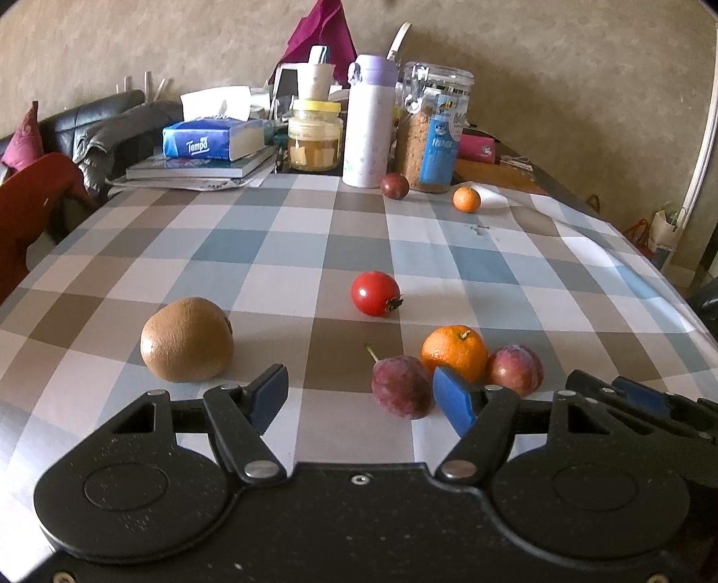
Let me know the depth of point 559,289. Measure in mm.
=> 310 millimeters
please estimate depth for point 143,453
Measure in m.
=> 0.057 meters
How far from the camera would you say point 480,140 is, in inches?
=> 25.0 inches
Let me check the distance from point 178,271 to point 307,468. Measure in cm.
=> 26.8 centimeters
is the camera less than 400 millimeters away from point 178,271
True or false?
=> true
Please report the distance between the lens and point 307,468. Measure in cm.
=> 6.1 centimeters
